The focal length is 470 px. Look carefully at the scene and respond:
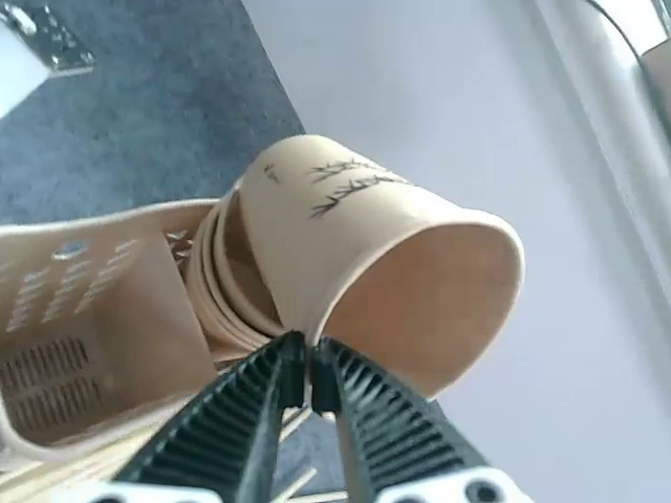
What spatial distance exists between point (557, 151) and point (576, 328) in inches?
5.59

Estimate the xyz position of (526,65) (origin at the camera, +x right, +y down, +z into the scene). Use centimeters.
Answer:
(12.4, -13.0, 33.2)

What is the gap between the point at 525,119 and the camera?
346 millimetres

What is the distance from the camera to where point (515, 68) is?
0.337 m

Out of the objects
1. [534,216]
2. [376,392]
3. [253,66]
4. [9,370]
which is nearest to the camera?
[376,392]

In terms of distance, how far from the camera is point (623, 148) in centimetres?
30.4

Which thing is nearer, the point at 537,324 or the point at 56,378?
the point at 56,378

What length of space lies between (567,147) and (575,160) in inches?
0.43

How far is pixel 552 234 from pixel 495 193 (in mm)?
54

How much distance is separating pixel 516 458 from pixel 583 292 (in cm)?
19.4

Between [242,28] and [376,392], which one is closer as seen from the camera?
[376,392]

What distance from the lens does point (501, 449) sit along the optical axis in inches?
18.38

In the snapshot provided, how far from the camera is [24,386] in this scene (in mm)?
267

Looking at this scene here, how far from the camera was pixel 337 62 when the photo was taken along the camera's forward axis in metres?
0.431

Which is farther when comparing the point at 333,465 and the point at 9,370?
the point at 333,465

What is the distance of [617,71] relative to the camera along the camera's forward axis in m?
0.285

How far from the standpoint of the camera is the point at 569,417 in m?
0.408

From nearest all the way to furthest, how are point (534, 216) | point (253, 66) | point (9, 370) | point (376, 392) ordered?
1. point (376, 392)
2. point (9, 370)
3. point (534, 216)
4. point (253, 66)

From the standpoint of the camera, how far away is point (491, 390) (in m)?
0.451

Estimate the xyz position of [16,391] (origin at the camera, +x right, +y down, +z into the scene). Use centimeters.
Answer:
(-18.6, 7.8, 26.4)

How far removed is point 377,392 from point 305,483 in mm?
302

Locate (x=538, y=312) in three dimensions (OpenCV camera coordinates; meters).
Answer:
(0.157, 0.051, 0.394)

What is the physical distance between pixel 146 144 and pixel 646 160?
349 mm
